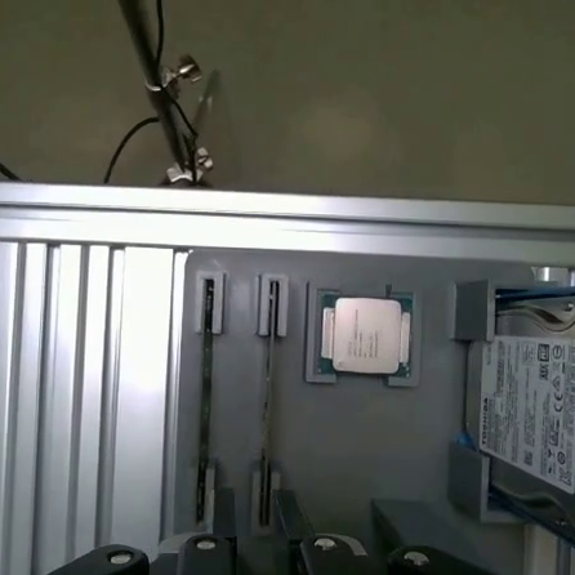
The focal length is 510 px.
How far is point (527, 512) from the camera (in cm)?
23.0
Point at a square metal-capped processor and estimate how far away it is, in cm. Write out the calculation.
Pixel: (366, 322)
Opposite edges: (365, 373), (369, 299)
Span in pixels = √((369 − 365)² + (373 − 299)²) = 74 px
True span ≈ 4.2 cm
Depth = focal length × true span / span in pixels = 510 × 4.2 / 74 = 28.9 cm
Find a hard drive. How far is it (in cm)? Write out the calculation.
Pixel: (547, 380)
Opposite edges: (545, 292), (545, 525)
Span in pixels = 525 − 292 = 233 px
True span ≈ 10.2 cm
Depth = focal length × true span / span in pixels = 510 × 10.2 / 233 = 22.3 cm
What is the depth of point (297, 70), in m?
1.15
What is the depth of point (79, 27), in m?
1.15
